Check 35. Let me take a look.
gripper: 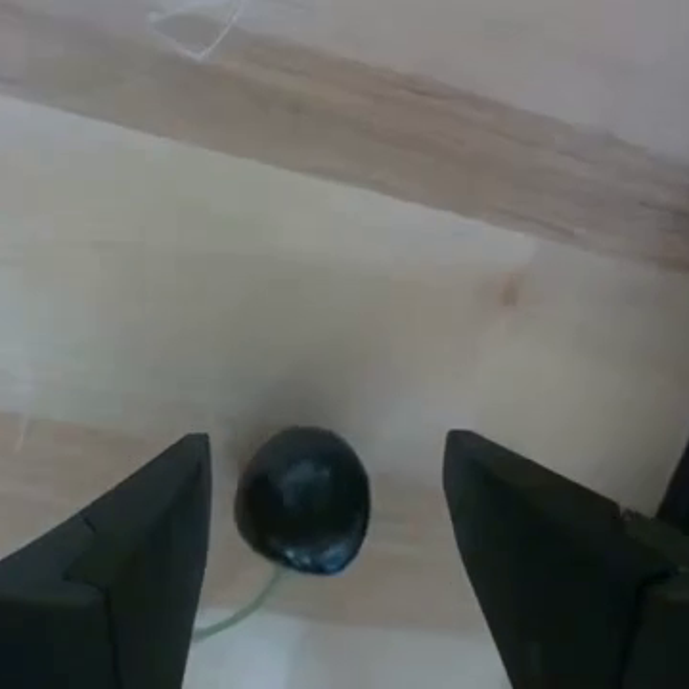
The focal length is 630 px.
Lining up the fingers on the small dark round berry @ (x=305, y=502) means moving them 0.2 inches to the left and 0.2 inches down.
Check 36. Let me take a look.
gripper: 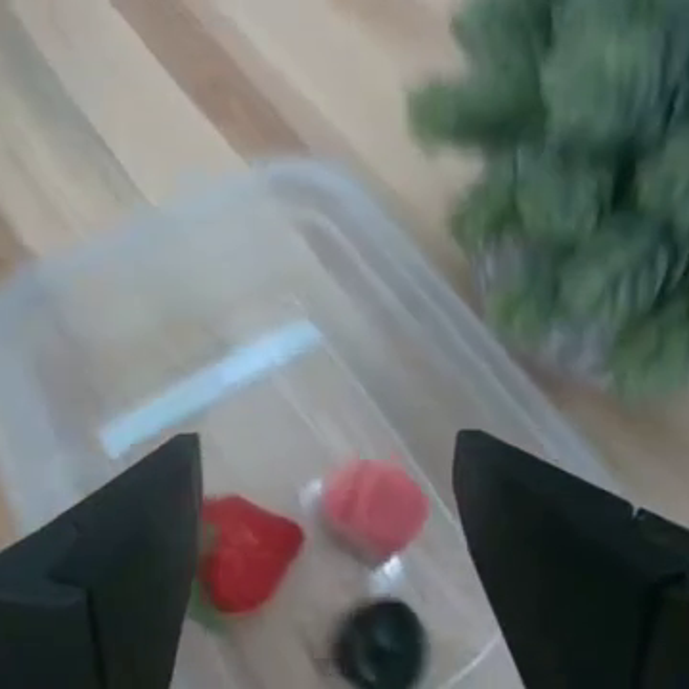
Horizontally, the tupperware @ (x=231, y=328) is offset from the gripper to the left.
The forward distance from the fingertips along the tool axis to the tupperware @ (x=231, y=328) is 4.8 inches.
